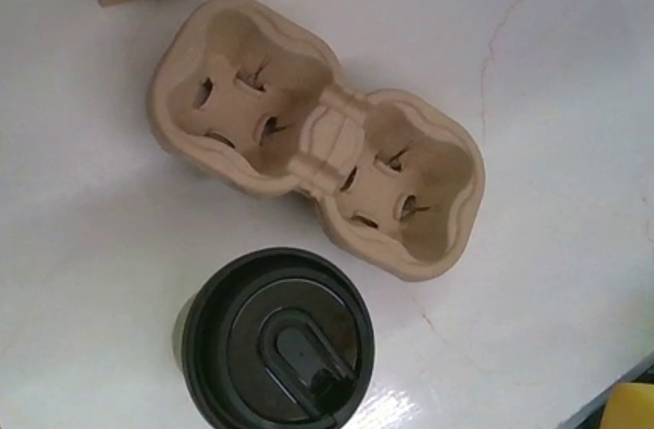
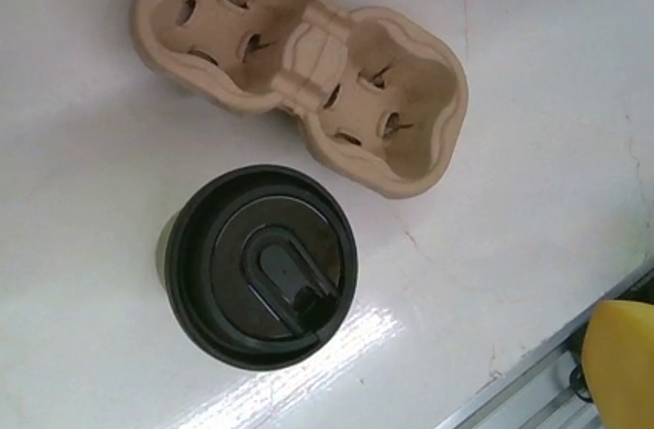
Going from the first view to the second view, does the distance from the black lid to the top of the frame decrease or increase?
Decrease.
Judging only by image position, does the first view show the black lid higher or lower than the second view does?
Lower.
